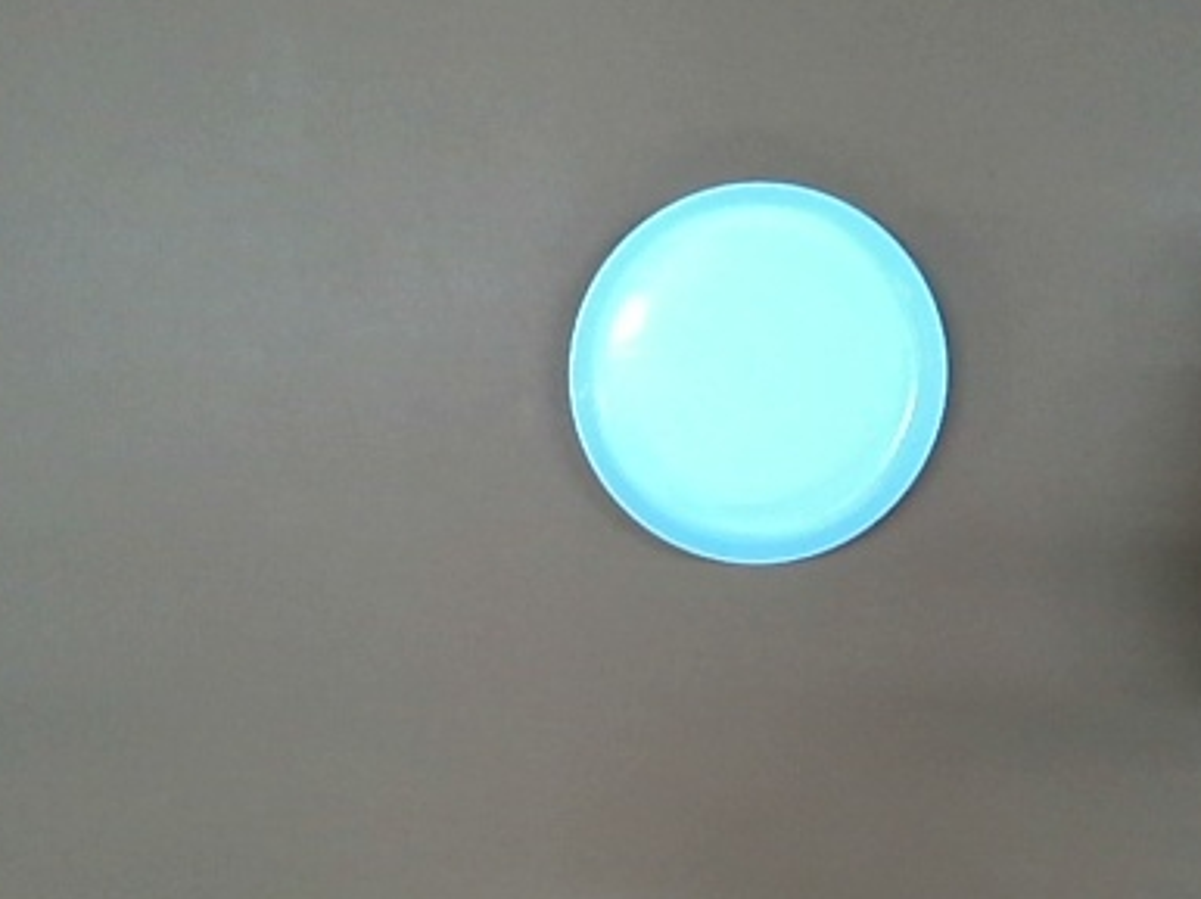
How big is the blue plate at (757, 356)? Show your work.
Actual size ≈ 18.4 cm
Edges: (759, 185), (759, 561)
Size in pixels = 561 − 185 = 376 px
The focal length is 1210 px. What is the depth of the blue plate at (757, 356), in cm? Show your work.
Depth = focal length × actual size ÷ size in pixels = 1210 × 18.4 ÷ 376 = 59.2 cm
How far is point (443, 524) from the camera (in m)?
0.626
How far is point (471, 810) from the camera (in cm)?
64.8
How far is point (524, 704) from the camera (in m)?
0.639
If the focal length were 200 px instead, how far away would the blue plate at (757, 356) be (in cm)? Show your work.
Depth = focal length × actual size ÷ size in pixels = 200 × 18.4 ÷ 376 = 9.8 cm
